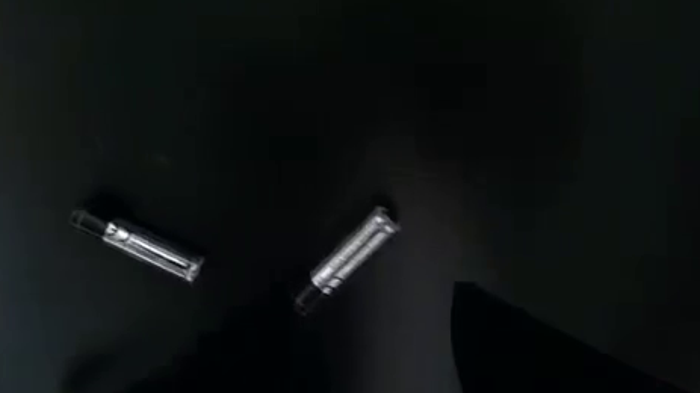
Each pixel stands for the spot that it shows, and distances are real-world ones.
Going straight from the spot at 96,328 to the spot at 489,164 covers 6.1 in.
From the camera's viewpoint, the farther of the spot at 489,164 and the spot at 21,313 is the spot at 21,313.
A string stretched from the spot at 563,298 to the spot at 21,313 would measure 7.8 in.
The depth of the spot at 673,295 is 6.4 in.
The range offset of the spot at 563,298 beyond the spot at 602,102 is 0.9 in.
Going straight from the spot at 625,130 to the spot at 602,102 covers 0.4 in.
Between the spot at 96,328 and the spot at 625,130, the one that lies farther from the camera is the spot at 96,328.
